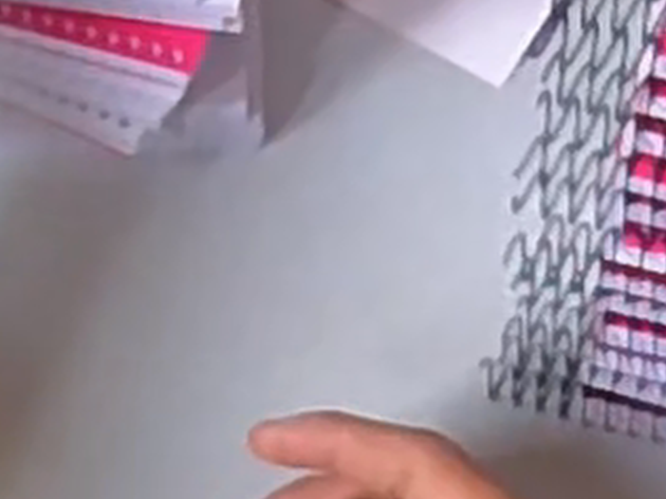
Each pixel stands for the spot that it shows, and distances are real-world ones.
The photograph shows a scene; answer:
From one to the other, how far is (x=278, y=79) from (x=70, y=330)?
0.355 feet

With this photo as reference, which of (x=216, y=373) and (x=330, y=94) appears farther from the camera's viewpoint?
(x=330, y=94)

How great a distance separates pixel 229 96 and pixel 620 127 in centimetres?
13.8

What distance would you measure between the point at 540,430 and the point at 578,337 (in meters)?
0.034

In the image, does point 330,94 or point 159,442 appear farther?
point 330,94

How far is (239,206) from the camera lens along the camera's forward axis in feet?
1.506

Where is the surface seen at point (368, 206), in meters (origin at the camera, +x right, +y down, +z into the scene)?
(0.011, -0.013, 0.463)

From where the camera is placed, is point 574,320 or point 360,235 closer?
point 574,320

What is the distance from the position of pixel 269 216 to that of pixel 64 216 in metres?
0.061

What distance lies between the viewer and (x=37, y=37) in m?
0.419

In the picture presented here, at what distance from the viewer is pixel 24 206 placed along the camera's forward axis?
0.450 meters

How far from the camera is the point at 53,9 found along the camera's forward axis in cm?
41.4

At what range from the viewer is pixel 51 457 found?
16.14 inches

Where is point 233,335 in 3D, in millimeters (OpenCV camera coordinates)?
(-28, 25, 437)

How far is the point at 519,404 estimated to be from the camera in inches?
16.80

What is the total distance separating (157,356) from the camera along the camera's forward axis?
42.9 cm

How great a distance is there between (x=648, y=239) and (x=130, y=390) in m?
0.147

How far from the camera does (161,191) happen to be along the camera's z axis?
459mm

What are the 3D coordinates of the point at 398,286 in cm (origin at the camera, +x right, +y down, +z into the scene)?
(1.9, 1.1, 45.0)

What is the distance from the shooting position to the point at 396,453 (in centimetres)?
35.3

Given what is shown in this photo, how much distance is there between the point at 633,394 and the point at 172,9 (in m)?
0.159
